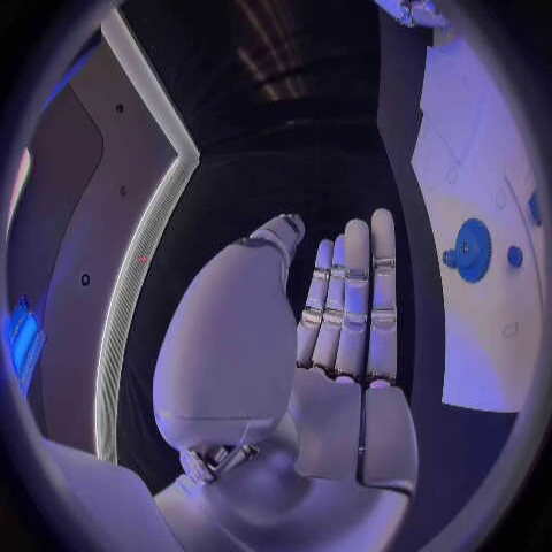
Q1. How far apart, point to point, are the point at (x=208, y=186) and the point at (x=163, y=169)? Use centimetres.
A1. I get 61.7 centimetres.

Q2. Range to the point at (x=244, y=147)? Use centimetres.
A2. The camera is 111.7 centimetres from the point at (x=244, y=147).

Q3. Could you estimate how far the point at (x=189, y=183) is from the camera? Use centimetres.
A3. Looks like 126.0 centimetres.

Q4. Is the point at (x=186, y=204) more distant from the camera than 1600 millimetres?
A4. no

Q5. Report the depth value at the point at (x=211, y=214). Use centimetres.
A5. I'd say 96.1 centimetres.

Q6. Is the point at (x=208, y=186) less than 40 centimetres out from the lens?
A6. no

